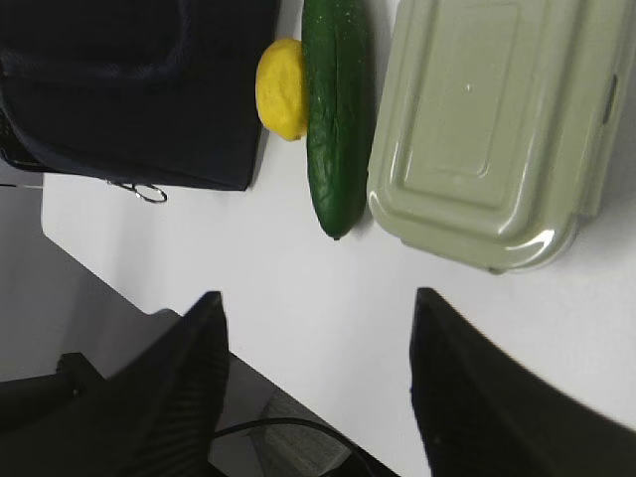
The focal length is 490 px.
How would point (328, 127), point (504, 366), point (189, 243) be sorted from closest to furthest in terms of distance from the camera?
1. point (504, 366)
2. point (328, 127)
3. point (189, 243)

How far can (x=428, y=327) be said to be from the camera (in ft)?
0.325

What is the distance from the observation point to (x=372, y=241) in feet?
1.084

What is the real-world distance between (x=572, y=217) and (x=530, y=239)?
0.018 m

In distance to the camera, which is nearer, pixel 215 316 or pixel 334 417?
pixel 215 316

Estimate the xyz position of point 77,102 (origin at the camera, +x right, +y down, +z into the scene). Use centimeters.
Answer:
(-15.3, -7.4, 30.9)

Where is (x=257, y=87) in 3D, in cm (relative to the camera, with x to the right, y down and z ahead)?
(-4.4, -9.3, 34.2)

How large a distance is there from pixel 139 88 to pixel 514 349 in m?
0.281

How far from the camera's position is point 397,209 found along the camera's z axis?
24.3 centimetres

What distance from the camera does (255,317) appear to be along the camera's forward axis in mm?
413

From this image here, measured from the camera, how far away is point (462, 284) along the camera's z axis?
11.16 inches

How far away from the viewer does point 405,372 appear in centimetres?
30.8

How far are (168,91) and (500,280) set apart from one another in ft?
0.815

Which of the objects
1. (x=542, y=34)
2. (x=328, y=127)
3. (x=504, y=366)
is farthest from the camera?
(x=328, y=127)

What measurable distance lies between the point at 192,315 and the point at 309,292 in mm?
272

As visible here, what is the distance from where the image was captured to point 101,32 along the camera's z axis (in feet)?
0.984

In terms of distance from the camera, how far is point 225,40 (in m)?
0.356

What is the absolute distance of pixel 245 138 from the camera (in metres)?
0.394

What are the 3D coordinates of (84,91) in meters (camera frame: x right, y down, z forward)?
(-0.148, -0.080, 0.308)

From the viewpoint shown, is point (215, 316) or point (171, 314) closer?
point (215, 316)

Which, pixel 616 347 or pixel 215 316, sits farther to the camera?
pixel 616 347

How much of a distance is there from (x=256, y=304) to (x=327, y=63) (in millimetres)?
209

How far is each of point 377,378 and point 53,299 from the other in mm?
843
